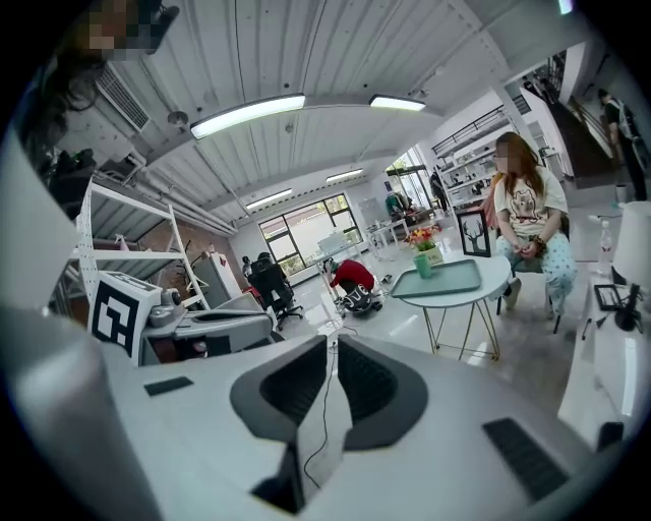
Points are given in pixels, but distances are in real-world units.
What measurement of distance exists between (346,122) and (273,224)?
127.94 inches

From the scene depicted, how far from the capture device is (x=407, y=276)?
2.323 feet

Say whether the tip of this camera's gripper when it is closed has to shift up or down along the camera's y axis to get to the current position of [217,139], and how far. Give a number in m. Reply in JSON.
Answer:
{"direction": "up", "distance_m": 1.660}

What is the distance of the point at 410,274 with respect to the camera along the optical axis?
0.710 metres

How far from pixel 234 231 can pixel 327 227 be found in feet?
9.141

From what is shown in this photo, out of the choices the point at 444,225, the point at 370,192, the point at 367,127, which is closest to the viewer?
the point at 367,127

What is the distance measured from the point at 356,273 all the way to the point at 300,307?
53.48 inches

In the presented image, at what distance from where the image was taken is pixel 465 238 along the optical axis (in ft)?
1.896

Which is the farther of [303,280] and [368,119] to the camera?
[303,280]

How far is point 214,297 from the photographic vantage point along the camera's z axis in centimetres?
179.7

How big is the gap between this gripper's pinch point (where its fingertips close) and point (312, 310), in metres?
2.566

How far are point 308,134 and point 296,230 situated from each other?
8.764 ft

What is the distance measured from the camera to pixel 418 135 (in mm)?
3112

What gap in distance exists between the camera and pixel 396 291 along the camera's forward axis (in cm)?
61.4

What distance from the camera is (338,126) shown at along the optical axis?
7.566ft

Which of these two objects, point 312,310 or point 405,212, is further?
point 405,212

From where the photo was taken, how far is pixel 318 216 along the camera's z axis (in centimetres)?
459.4

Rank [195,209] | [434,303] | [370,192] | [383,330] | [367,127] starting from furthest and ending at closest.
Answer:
[370,192] > [367,127] > [195,209] > [383,330] > [434,303]

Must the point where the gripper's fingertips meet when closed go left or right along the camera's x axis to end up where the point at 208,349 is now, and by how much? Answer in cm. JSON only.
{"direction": "left", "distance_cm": 10.5}

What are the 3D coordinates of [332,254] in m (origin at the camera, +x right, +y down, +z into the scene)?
(0.042, -0.074, 2.607)

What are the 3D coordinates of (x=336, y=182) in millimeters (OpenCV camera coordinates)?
(208, -2442, 4601)

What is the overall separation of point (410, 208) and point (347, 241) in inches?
150.65

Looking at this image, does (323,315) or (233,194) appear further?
(233,194)

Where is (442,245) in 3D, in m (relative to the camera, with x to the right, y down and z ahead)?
(2.328, -0.277, 2.742)

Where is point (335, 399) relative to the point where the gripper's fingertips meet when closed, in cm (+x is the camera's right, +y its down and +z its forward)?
(4.6, 94.8, 76.6)

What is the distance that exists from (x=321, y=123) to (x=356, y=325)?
3.084 m

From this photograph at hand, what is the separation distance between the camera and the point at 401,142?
3623mm
